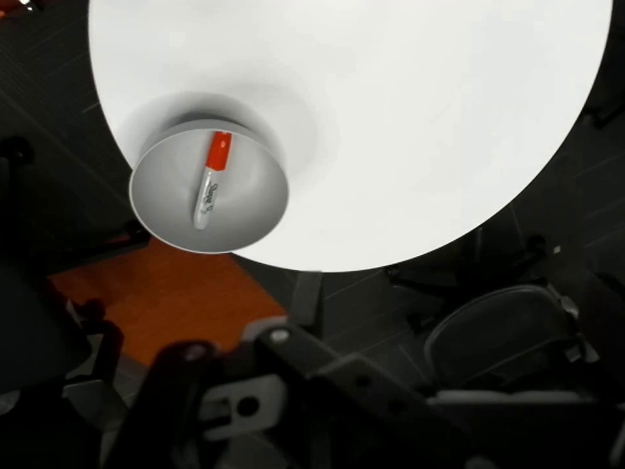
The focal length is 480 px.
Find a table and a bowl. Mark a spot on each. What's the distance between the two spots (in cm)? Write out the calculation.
Table: pixel (428, 144), depth ≈ 63.0 cm
Bowl: pixel (245, 221), depth ≈ 59.5 cm
Gap across the image ≈ 25.4 cm
Depth gap = 63.0 − 59.5 = 3.5 cm
Distance = √(gap across the image² + depth gap²) = √(25.4² + 3.5²) = 25.6 cm
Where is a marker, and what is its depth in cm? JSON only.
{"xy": [211, 180], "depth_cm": 55.9}
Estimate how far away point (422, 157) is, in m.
0.642
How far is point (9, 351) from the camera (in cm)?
108.1
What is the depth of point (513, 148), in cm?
66.6
